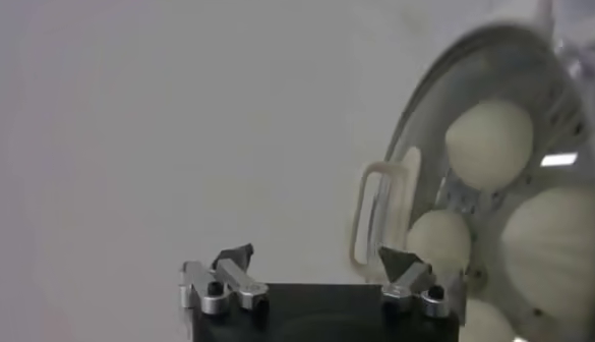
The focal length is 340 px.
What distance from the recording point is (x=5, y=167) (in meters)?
0.558

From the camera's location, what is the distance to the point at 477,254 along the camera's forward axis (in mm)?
320

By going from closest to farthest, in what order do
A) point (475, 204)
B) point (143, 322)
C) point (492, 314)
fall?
point (492, 314), point (475, 204), point (143, 322)

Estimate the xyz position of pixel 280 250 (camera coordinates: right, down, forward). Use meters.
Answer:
(-0.029, 0.135, 0.566)

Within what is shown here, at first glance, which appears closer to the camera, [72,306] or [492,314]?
[492,314]

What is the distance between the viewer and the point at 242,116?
597 millimetres

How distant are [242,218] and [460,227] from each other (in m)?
0.348

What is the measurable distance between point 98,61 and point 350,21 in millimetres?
460

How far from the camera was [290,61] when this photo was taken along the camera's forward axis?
617 millimetres

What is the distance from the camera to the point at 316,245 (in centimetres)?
57.2

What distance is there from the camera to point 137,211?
56.2 cm

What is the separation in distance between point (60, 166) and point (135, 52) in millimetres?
234

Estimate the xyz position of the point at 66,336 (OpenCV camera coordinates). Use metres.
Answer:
(-0.362, 0.259, 0.524)

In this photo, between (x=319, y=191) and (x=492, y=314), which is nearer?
(x=492, y=314)

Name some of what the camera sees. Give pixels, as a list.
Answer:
- steamer (424, 155)

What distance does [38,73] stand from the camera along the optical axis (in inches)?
22.61

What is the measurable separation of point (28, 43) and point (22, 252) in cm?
35.3

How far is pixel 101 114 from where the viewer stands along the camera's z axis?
1.906ft
